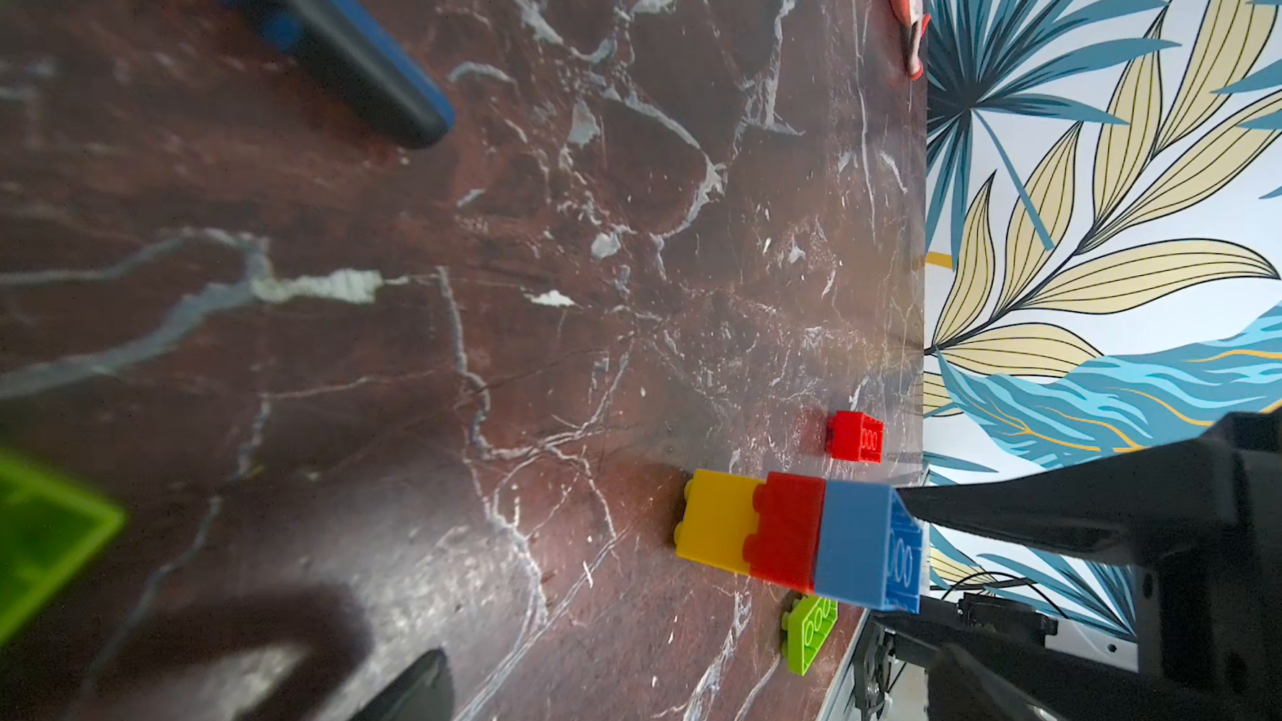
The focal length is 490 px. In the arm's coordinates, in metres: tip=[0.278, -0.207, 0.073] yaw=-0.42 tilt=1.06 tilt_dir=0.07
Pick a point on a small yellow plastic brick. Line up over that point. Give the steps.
Small yellow plastic brick: pixel (718, 522)
Going straight down, the gripper lands at: (503, 594)
Gap right in the image ≈ 0.073 m
Gap up in the image ≈ 0.003 m
Image right, in the arm's axes = (cos(yaw), sin(yaw)) = (cos(-0.42), sin(-0.42)) = (0.913, -0.408)
Image up, in the arm's axes = (-sin(yaw), cos(yaw)) = (0.408, 0.913)
Move = gap right × image right + gap up × image up = 0.073 × (0.913, -0.408) + 0.003 × (0.408, 0.913) = (0.068, -0.027) m
Target = tip + move = (0.278, -0.207) + (0.068, -0.027) = (0.346, -0.234) m
Length of the move = √(0.068² + (-0.027)²) = 0.073 m
Lined up to begin with (within 0.02 m)? 0.073 ≥ 0.02, so no
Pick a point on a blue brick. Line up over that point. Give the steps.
Blue brick: pixel (867, 572)
Going straight down, the gripper lands at: (503, 594)
Gap right in the image ≈ 0.057 m
Gap up in the image ≈ 0.002 m
Image right, in the arm's axes = (cos(yaw), sin(yaw)) = (cos(-0.42), sin(-0.42)) = (0.913, -0.408)
Image up, in the arm's axes = (-sin(yaw), cos(yaw)) = (0.408, 0.913)
Move = gap right × image right + gap up × image up = 0.057 × (0.913, -0.408) + 0.002 × (0.408, 0.913) = (0.053, -0.021) m
Target = tip + move = (0.278, -0.207) + (0.053, -0.021) = (0.331, -0.228) m
Length of the move = √(0.053² + (-0.021)²) = 0.057 m
Lined up to begin with (within 0.02 m)? 0.057 ≥ 0.02, so no
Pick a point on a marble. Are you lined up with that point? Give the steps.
Marble: pixel (391, 372)
Going straight down, the gripper lands at: (503, 594)
Gap right in the image ≈ -0.027 m
Gap up in the image ≈ 0.055 m
Image right, in the arm's axes = (cos(yaw), sin(yaw)) = (cos(-0.42), sin(-0.42)) = (0.913, -0.408)
Image up, in the arm's axes = (-sin(yaw), cos(yaw)) = (0.408, 0.913)
Move = gap right × image right + gap up × image up = -0.027 × (0.913, -0.408) + 0.055 × (0.408, 0.913) = (-0.002, 0.061) m
Target = tip + move = (0.278, -0.207) + (-0.002, 0.061) = (0.276, -0.146) m
Length of the move = √((-0.002)² + 0.061²) = 0.061 m
Lined up (within 0.02 m)? 0.061 ≥ 0.02, so no
